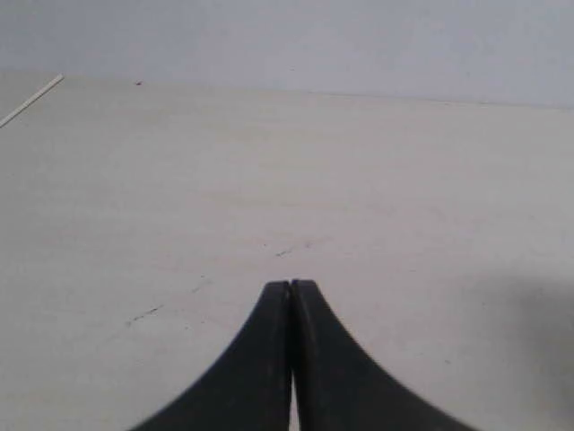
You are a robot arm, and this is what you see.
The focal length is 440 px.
measured depth of the wall near column 288, row 35: 61 cm
measured depth of the spot at pixel column 282, row 58: 64 cm
measured depth of the spot at pixel column 65, row 253: 37 cm
measured depth of the spot at pixel column 175, row 371: 29 cm
measured depth of the spot at pixel column 231, row 370: 7 cm
measured depth of the spot at pixel column 225, row 27: 61 cm
